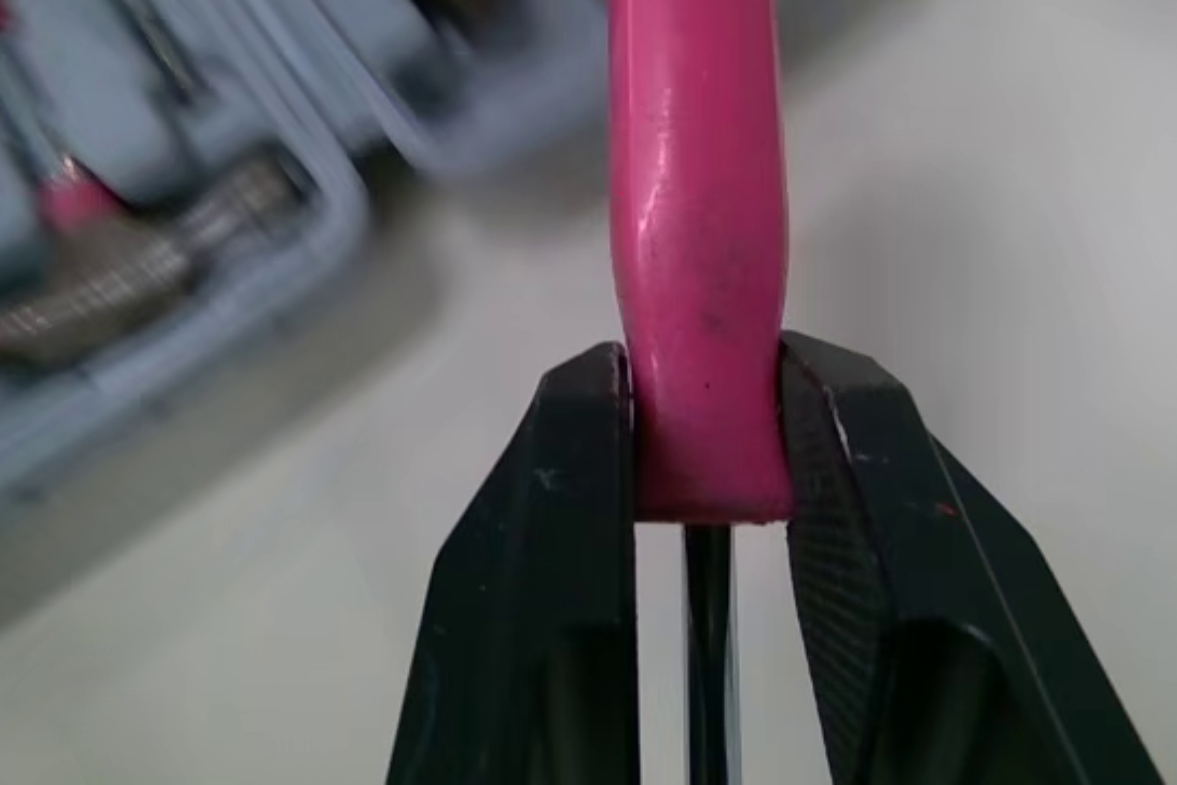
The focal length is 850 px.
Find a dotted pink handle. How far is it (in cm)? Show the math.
Pixel: (697, 210)
Edge pixels: (612, 173), (782, 170)
Size in pixels = √((782 − 612)² + (173 − 170)²) = 170 px
Physical size ≈ 2.0 cm
Distance = focal length × physical size ÷ size in pixels = 850 × 2.0 ÷ 170 = 10.0 cm
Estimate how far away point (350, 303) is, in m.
0.154
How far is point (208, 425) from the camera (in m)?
0.147
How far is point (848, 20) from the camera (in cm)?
16.8
